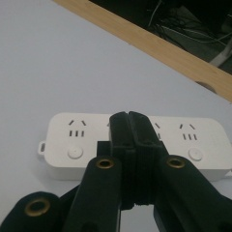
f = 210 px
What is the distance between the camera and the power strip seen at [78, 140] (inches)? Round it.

That's 9 inches.

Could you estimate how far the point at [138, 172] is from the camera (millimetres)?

Somewhere near 77 millimetres.

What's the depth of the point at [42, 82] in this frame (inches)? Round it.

I'd say 12 inches.

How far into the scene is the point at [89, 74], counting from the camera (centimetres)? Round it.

Its depth is about 33 centimetres.

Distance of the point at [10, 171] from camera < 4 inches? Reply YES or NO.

NO

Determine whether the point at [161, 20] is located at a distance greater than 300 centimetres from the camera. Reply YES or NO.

NO

